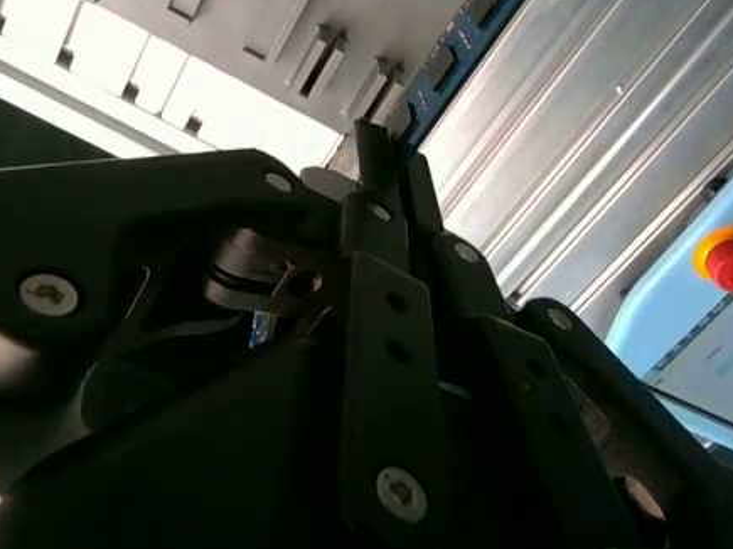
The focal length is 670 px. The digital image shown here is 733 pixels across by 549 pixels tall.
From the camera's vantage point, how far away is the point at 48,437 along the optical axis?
0.072 m

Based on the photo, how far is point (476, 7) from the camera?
15.0 centimetres

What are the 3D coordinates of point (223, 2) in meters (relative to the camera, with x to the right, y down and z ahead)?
(-0.074, -0.142, 0.334)

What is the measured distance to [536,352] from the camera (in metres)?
0.103

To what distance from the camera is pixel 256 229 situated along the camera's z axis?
110 millimetres

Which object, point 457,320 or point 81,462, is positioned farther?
point 457,320

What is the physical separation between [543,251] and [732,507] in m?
0.345

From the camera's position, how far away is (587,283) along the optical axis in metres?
0.448

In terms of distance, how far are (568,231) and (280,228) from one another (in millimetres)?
342

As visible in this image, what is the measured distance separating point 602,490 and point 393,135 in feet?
0.343

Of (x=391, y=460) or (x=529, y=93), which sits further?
(x=529, y=93)

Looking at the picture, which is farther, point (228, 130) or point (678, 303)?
point (678, 303)

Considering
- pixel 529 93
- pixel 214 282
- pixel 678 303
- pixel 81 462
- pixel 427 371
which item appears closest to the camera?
pixel 81 462

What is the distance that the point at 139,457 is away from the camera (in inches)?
2.57

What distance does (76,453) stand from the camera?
6.3 cm

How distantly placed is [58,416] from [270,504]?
2.6 centimetres

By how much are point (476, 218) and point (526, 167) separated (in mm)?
44

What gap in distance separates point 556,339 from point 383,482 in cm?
6.1

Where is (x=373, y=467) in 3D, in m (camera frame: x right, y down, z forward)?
(0.001, 0.020, 0.071)

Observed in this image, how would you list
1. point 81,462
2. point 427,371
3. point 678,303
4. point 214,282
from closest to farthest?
1. point 81,462
2. point 427,371
3. point 214,282
4. point 678,303

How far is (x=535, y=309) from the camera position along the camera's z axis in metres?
0.128

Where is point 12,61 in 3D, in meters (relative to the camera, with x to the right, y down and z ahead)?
(-0.200, -0.120, 0.357)

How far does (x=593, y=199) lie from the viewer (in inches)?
16.22
